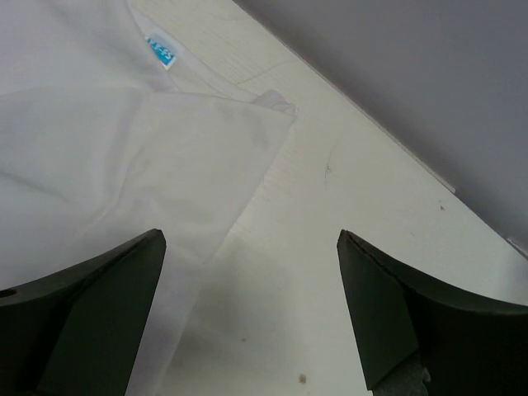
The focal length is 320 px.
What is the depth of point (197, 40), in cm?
24.1
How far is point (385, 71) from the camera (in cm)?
26.7
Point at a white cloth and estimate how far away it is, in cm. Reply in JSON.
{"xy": [112, 156], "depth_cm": 20.7}
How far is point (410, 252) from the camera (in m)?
0.293
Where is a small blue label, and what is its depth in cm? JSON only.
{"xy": [163, 54], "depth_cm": 22.9}
